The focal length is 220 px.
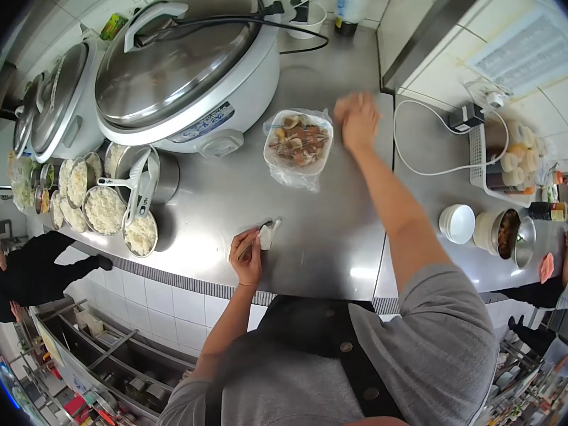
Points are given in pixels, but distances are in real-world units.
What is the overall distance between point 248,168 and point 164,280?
5.013 feet

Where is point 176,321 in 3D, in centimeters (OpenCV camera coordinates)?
(-96.6, 95.0, 159.0)

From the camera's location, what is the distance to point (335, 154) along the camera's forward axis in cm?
54.1

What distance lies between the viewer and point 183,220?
586 millimetres

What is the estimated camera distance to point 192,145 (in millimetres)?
427

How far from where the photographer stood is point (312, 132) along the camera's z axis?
0.501 metres

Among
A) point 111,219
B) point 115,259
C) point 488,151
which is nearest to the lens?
point 488,151

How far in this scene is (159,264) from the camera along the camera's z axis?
1.912ft

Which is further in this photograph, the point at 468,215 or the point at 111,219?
the point at 111,219

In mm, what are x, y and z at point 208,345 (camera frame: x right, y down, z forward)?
(-175, 299, 411)

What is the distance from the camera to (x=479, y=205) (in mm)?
514

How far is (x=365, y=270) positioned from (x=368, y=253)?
0.047 metres

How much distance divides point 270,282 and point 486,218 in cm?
70.9

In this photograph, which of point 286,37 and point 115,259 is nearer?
point 286,37

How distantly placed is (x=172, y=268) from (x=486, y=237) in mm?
957

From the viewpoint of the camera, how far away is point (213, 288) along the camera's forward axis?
1609 mm

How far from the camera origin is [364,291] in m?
0.550

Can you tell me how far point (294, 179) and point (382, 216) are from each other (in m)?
0.208

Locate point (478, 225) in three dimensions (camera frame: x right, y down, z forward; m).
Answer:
(0.604, 0.038, 0.478)

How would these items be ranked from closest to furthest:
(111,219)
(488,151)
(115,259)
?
(488,151), (111,219), (115,259)

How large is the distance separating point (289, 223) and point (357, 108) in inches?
13.68

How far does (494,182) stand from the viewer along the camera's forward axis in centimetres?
40.8
